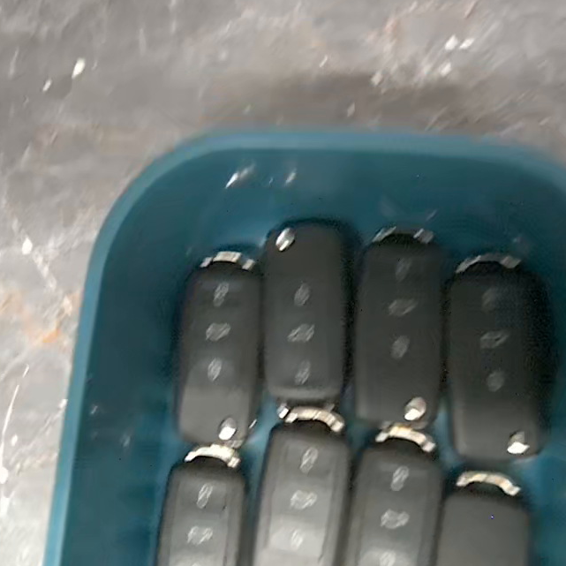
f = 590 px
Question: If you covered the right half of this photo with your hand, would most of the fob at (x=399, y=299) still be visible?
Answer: no

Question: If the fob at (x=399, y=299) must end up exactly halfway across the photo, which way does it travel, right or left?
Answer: left

